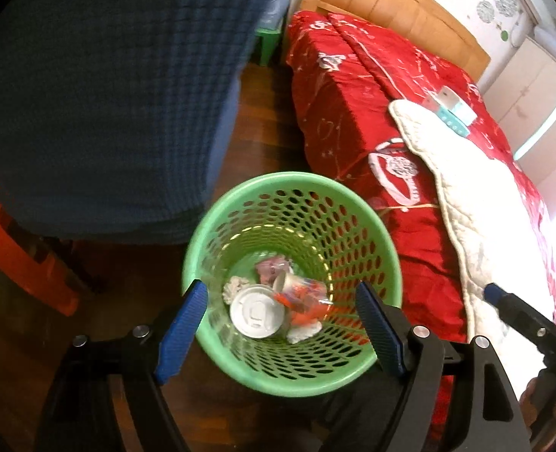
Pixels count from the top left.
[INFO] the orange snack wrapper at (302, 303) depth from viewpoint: 37.8 centimetres
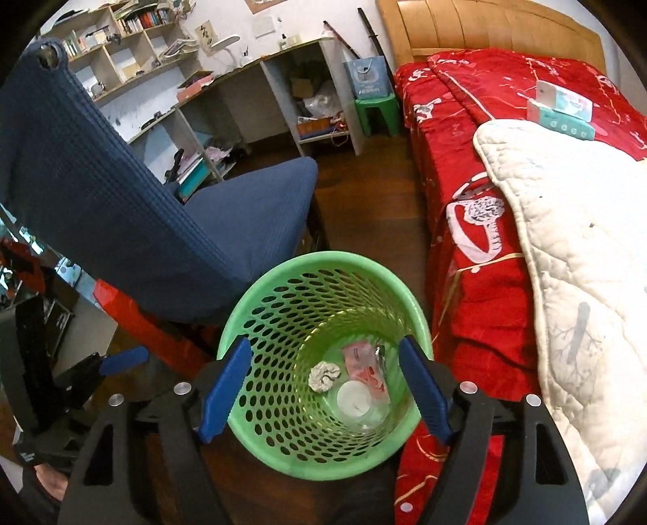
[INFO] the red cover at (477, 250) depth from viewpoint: 26.3 centimetres
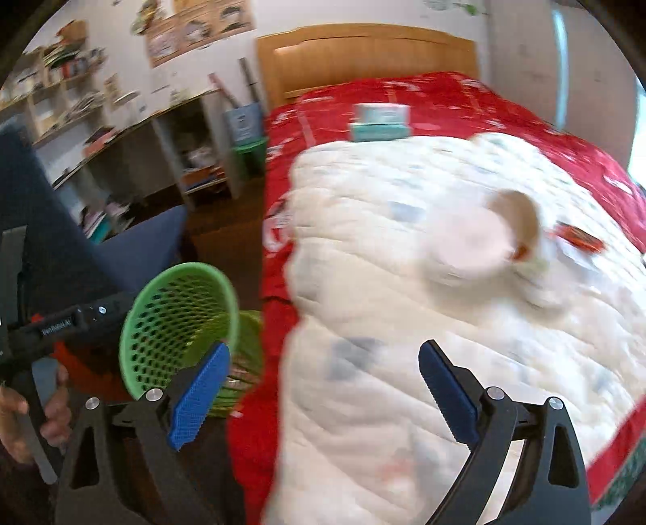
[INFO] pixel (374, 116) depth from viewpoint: 52.9 centimetres
